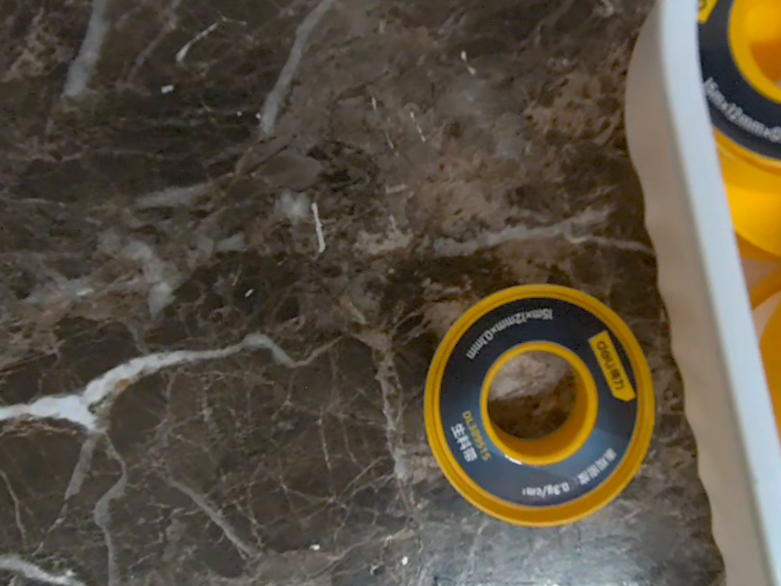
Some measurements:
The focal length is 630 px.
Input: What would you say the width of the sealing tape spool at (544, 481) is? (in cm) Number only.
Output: 5.6
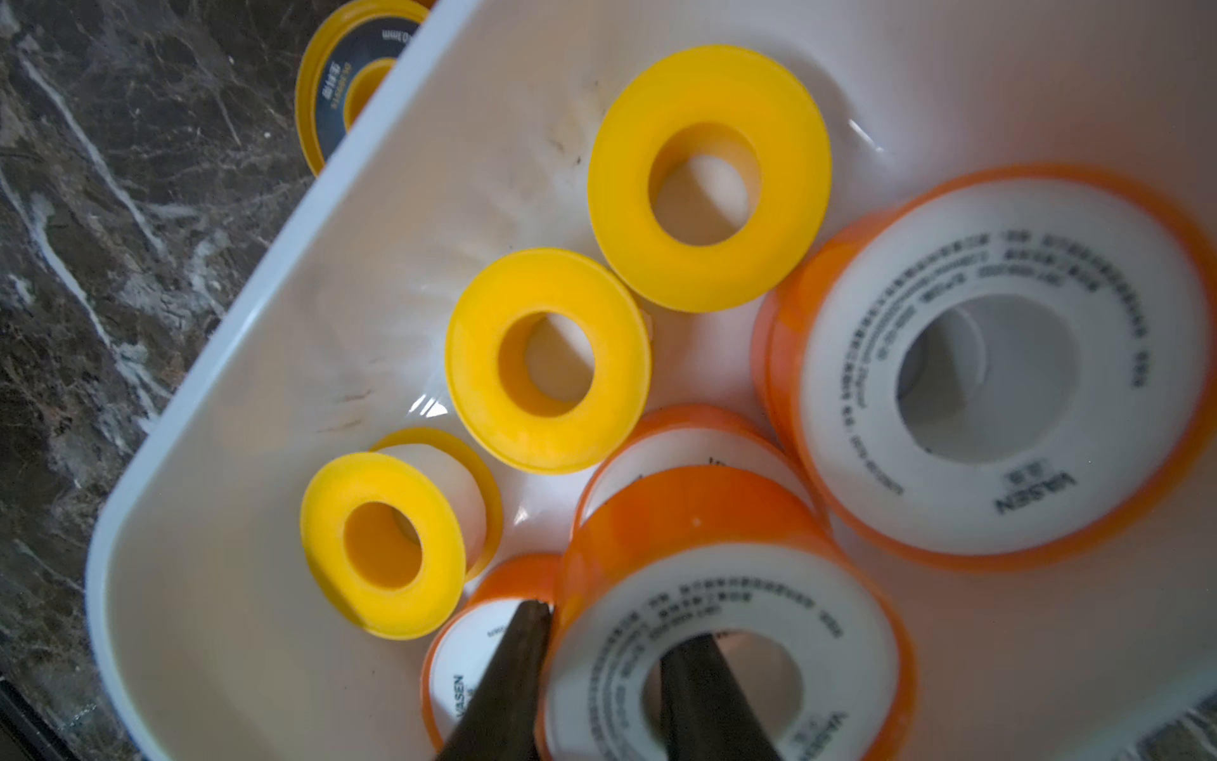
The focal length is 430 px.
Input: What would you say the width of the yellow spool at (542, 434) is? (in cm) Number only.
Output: 5.6
